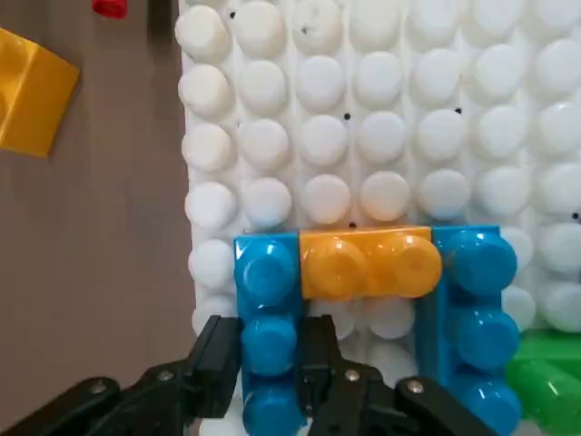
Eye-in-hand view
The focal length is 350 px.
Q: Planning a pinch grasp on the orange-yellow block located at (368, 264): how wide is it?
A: 30 mm.
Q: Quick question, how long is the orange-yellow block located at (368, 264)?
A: 60 mm.
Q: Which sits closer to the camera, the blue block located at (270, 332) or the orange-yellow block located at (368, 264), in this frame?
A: The blue block.
